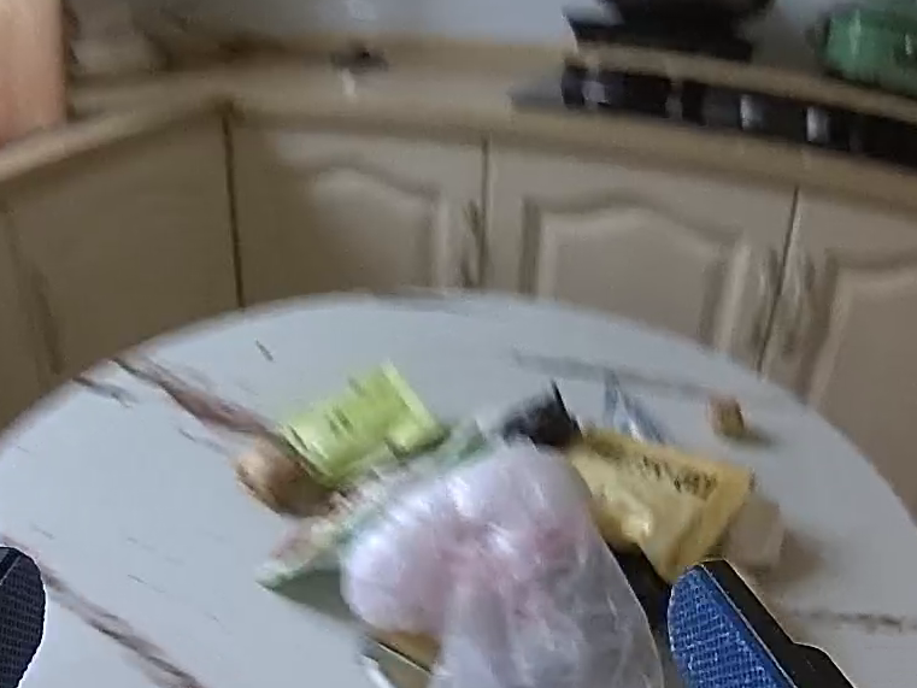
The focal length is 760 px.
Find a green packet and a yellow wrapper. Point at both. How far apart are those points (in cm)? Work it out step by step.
Green packet: at (372, 421), depth ≈ 45.0 cm
Yellow wrapper: at (666, 503), depth ≈ 35.4 cm
Difference across the image ≈ 14.9 cm
Depth difference = 45.0 − 35.4 = 9.6 cm
Straight-line distance = √(difference across the image² + depth difference²) = √(14.9² + 9.6²) = 17.7 cm
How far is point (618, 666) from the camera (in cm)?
25.5
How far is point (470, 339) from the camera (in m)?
0.584
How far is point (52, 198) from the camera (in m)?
0.842
